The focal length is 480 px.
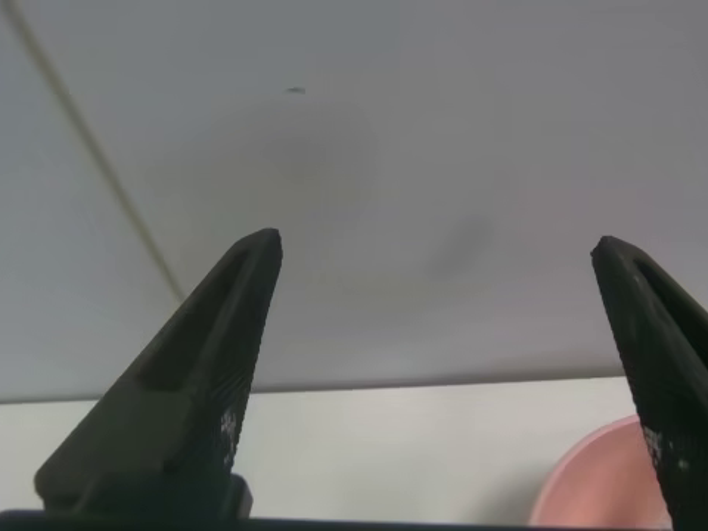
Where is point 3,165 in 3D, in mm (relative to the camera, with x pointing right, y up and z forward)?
(-128, 37, 187)

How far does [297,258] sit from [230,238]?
0.03 m

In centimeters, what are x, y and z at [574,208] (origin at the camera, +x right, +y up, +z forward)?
(9.1, 2.3, 18.9)

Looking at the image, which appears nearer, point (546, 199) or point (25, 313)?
point (546, 199)

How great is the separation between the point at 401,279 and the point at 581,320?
0.10m

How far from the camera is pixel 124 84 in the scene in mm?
160

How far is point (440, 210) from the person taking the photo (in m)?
0.19

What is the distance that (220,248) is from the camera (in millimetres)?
216

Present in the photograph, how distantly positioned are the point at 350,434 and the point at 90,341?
152 mm

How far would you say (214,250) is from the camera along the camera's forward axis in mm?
216

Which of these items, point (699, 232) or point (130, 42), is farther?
point (699, 232)

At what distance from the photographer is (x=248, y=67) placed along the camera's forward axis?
15.3 centimetres

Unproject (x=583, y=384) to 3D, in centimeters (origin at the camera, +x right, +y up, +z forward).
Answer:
(14.0, -7.2, 27.9)

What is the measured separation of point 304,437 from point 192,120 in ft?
0.62

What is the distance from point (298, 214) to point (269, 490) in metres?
0.16

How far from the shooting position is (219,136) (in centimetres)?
17.3

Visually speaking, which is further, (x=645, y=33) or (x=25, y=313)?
(x=25, y=313)

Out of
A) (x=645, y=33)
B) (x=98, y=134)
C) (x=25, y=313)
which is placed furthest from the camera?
(x=25, y=313)

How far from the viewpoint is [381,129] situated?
0.17 metres

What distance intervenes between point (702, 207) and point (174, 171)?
0.21 meters

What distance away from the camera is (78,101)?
0.17 metres

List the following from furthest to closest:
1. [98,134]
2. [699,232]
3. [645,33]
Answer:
[699,232] → [98,134] → [645,33]

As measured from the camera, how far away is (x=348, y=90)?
0.16 meters
